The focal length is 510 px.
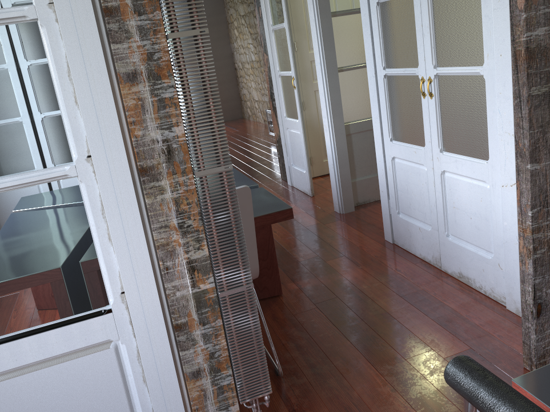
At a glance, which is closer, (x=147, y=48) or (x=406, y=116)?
(x=147, y=48)

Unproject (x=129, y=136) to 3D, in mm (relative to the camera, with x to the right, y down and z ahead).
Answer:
(-420, -202, 1448)

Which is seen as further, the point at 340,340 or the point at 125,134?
the point at 340,340

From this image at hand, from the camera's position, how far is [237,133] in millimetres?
9262

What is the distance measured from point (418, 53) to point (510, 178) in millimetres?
862

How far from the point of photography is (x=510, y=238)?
7.80 ft

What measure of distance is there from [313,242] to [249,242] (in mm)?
1717

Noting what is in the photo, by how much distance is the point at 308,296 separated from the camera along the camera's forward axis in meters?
2.97

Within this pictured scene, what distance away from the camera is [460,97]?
249 centimetres

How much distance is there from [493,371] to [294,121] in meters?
3.10

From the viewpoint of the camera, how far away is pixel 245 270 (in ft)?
5.28

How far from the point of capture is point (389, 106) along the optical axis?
3.13 m

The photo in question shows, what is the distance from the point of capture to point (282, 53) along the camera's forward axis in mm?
4646

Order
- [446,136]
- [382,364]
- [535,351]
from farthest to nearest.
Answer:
1. [446,136]
2. [382,364]
3. [535,351]

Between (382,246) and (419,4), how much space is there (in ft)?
5.25

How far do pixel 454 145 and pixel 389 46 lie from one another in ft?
2.48

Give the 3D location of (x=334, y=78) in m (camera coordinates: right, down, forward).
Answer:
(0.47, -1.00, 3.91)

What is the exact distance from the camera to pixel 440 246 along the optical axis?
296 centimetres

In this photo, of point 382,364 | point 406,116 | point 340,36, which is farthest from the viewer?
point 340,36

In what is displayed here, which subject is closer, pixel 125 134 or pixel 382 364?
pixel 125 134

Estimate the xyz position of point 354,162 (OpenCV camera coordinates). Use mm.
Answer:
(677, -366, 4271)

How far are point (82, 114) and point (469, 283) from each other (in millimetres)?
2231

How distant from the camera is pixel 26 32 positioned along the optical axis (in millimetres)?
1307
